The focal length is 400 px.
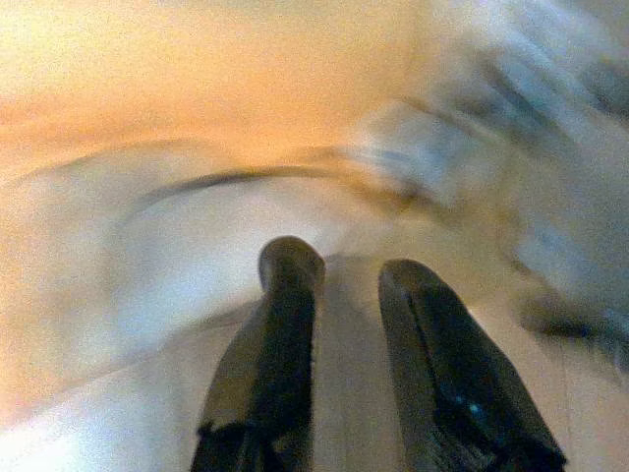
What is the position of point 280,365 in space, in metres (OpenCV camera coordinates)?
(-0.006, 0.020, 0.062)

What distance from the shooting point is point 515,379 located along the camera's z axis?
0.202 feet

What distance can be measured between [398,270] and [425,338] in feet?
0.070

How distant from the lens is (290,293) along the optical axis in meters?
0.077

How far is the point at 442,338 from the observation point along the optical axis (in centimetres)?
6.6

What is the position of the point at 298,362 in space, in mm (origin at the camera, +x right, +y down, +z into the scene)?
(-3, 20, 63)

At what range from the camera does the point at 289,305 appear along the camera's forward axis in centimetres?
7.3

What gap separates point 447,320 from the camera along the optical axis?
70 millimetres

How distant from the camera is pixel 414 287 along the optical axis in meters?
0.078

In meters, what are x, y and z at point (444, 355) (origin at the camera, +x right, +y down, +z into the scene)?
(0.020, 0.019, 0.064)

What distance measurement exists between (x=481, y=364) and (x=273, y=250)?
0.054m

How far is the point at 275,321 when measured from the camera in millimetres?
69

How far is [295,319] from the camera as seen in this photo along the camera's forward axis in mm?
70

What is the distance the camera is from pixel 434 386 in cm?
6.0
